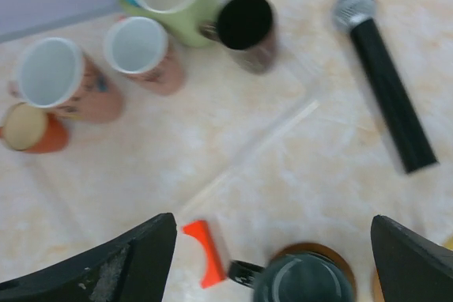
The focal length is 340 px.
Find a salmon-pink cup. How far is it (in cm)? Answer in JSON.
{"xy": [140, 50], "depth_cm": 39.7}
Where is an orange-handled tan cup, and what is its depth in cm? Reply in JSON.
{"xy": [33, 133], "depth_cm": 41.9}
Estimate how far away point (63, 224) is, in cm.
45.0
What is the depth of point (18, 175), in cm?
47.4
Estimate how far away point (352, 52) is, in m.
0.430
